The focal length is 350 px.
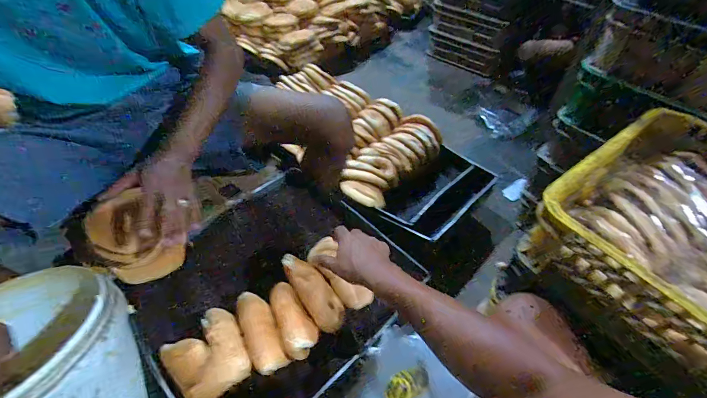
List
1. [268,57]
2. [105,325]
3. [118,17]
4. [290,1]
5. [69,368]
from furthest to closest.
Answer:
[290,1] > [268,57] > [118,17] > [105,325] > [69,368]

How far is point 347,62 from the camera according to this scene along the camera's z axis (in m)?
2.104

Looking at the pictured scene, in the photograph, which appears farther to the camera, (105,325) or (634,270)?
(105,325)

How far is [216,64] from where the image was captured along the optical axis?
752 mm

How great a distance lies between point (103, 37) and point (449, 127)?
158.7cm

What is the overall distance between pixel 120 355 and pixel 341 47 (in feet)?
6.387

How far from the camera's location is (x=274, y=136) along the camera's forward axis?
0.862 metres

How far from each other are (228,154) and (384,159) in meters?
0.467

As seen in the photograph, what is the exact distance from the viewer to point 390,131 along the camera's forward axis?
1189 mm

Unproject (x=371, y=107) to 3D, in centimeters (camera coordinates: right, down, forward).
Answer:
(6.6, -33.8, 126.6)

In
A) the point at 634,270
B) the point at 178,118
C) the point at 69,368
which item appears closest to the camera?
the point at 634,270

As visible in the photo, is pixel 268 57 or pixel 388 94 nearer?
pixel 268 57

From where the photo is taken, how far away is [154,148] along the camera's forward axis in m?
0.721

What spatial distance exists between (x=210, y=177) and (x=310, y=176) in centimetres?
24.0

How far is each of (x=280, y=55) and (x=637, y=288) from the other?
1699 mm

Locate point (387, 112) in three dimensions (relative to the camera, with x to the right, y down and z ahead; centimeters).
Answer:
(12.4, -31.2, 123.7)

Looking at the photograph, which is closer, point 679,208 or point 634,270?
point 634,270

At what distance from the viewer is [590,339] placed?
1.716ft

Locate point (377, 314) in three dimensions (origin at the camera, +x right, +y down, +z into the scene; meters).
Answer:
(0.046, 0.214, 0.645)

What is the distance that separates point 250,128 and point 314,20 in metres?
1.293

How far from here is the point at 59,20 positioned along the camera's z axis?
580 mm

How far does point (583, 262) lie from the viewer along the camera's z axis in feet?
1.611

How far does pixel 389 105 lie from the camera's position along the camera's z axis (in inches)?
50.73
